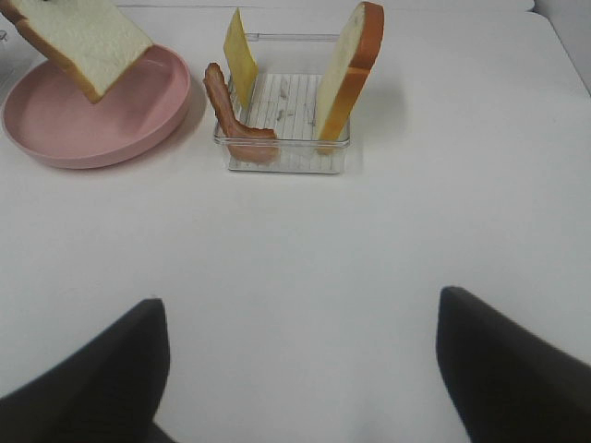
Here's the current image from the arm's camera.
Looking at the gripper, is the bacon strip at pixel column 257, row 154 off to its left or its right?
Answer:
Left.
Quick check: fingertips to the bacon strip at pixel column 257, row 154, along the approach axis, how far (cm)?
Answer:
34.2 cm.
